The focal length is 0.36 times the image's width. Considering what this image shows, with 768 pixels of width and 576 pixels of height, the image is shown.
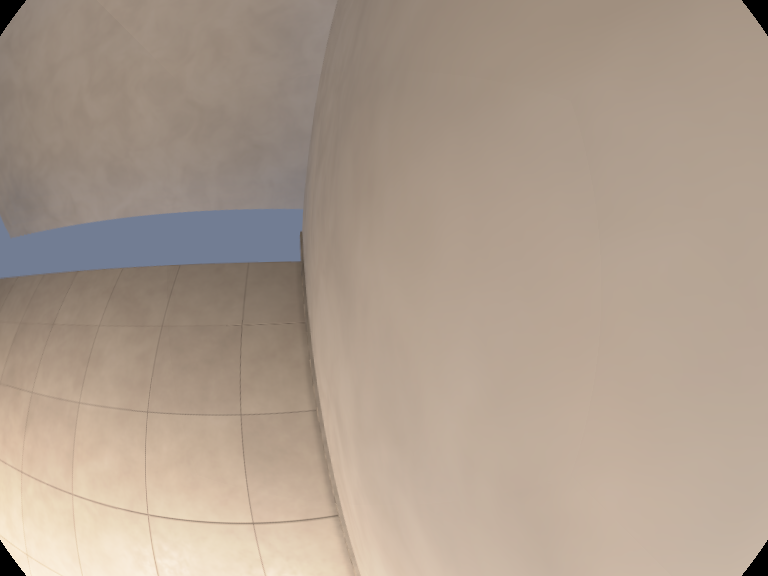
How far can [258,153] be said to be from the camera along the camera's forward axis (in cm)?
208.0

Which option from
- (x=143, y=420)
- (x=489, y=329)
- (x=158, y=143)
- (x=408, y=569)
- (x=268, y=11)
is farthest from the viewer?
(x=158, y=143)

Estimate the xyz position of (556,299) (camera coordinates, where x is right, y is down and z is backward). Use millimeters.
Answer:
(90, 6, -125)

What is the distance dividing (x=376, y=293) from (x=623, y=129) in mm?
359

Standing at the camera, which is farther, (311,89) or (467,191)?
(311,89)

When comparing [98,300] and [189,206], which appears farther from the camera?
[189,206]

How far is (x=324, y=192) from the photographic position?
3.079 feet

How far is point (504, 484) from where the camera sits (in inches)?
5.85

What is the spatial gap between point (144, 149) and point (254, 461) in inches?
104.35

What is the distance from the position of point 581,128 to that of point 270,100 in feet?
7.966

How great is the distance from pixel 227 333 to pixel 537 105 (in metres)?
1.850

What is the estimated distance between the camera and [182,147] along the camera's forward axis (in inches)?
69.41

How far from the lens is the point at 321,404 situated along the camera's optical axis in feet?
4.271

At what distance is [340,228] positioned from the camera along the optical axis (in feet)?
2.146

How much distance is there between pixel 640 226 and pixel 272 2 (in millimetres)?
2494

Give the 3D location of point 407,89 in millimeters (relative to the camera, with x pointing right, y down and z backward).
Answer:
(29, -241, -276)

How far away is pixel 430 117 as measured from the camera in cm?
23.4

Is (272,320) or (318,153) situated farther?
(272,320)

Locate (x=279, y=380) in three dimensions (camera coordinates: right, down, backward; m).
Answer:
(-0.604, 0.534, -1.462)

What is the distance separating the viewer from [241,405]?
1293 mm

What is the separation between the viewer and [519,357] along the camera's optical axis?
0.150 m

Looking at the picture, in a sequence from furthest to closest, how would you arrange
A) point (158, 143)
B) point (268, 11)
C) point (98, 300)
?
point (158, 143) → point (98, 300) → point (268, 11)

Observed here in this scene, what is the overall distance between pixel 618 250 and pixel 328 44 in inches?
73.03
